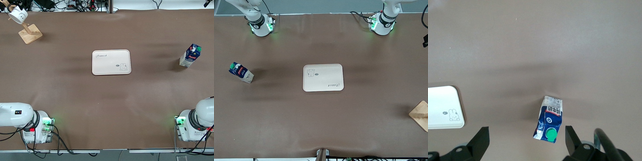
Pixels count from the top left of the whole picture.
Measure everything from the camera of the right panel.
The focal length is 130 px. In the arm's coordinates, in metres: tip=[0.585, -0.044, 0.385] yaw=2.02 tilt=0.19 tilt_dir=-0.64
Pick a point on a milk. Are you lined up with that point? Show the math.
Milk: pixel (548, 122)
Going straight down, the gripper lands at: (548, 76)
Gap right in the image: about 0.017 m
Gap up in the image: about -0.101 m
Image right, in the arm's axes = (cos(yaw), sin(yaw)) = (cos(2.02), sin(2.02)) = (-0.434, 0.901)
Image up, in the arm's axes = (-sin(yaw), cos(yaw)) = (-0.901, -0.434)
Move = gap right * image right + gap up * image up = 0.017 * (-0.434, 0.901) + (-0.101) * (-0.901, -0.434) = (0.084, 0.059) m
Goal = tip + move = (0.585, -0.044) + (0.084, 0.059) = (0.669, 0.015) m
Distance to move = sqrt(0.084^2 + 0.059^2) = 0.103 m
Lined up (within 0.02 m)? 0.103 >= 0.02, so no
